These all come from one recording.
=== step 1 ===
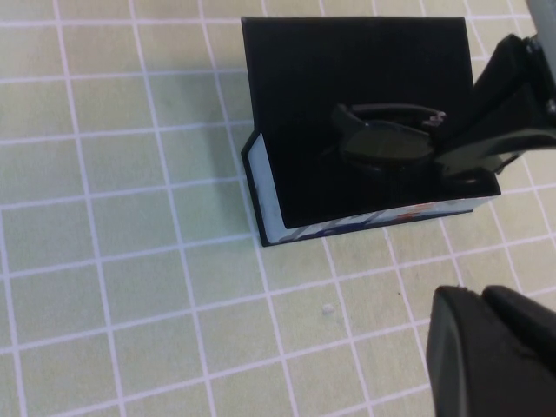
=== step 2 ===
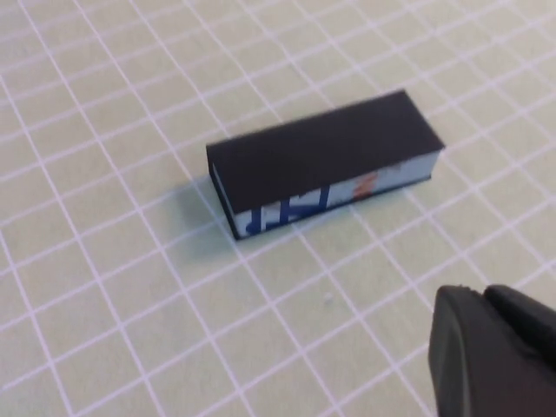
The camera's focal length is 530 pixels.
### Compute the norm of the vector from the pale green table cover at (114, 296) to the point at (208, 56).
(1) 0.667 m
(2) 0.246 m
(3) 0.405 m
2

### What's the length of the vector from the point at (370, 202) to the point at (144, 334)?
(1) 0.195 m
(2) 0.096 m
1

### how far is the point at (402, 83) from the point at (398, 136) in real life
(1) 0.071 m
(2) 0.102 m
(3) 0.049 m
2

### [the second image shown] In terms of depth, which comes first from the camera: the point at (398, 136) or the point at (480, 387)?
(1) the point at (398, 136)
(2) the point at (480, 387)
2

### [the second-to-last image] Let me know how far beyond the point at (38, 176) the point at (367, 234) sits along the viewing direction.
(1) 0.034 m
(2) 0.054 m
2

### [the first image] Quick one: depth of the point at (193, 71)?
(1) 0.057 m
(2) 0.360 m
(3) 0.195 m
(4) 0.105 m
2

